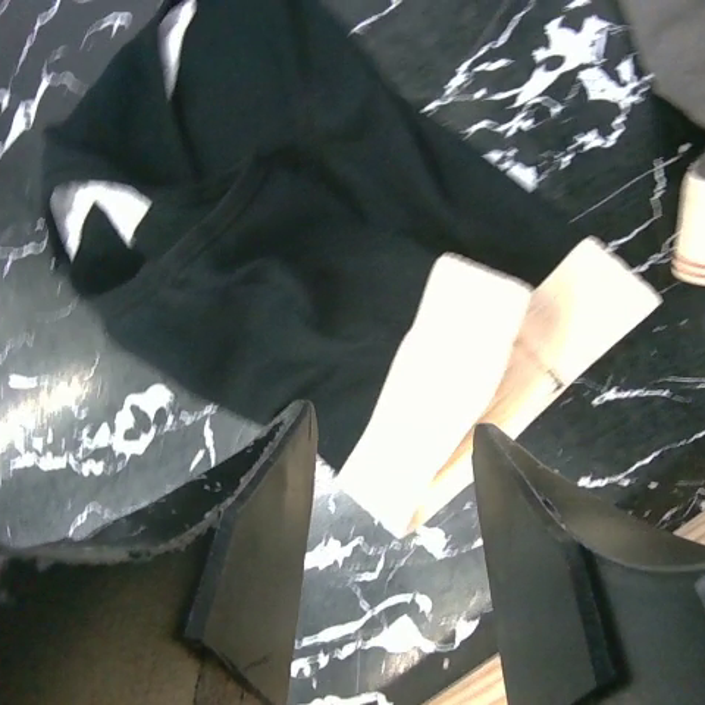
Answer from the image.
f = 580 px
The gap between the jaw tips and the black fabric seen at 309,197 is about 13.5 cm.
